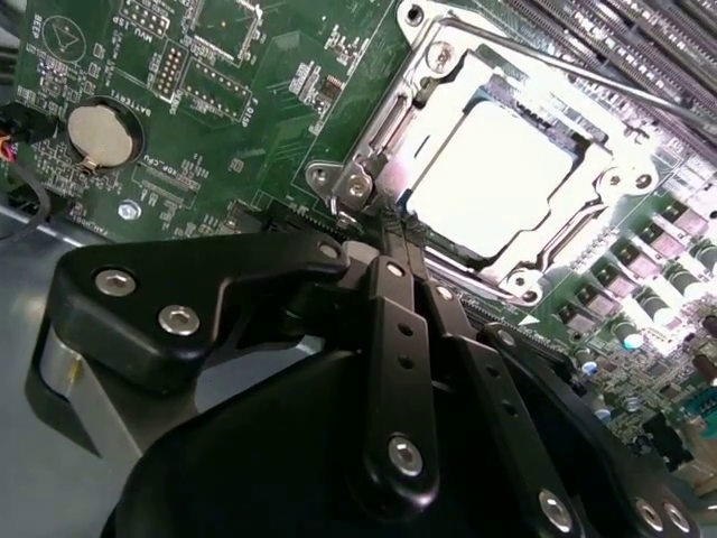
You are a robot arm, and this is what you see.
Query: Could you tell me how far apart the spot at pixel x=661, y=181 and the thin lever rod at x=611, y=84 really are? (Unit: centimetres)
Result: 4.1 cm.
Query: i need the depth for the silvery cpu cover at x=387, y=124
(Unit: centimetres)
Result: 13.4 cm.
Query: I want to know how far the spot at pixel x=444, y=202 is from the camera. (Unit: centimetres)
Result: 14.6 cm.
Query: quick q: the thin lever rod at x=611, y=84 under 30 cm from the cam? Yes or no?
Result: Yes.
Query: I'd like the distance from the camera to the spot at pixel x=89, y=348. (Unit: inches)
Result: 2.7 in.
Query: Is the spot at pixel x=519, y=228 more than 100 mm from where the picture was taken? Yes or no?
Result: Yes.
